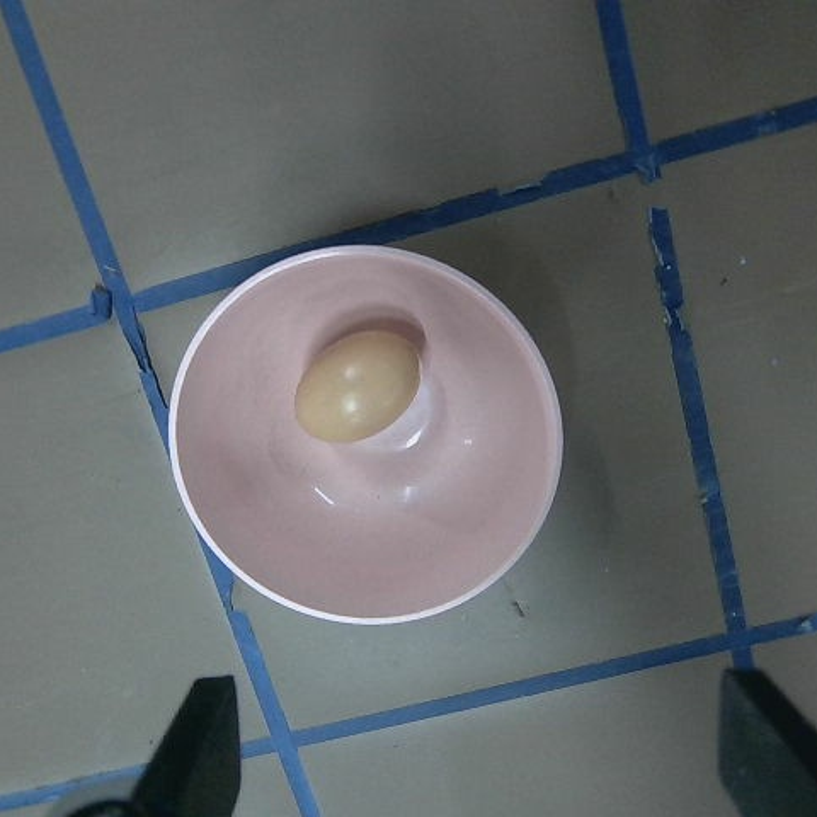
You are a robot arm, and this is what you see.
Distance, please: fingertips to the pink bowl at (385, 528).
197 millimeters.
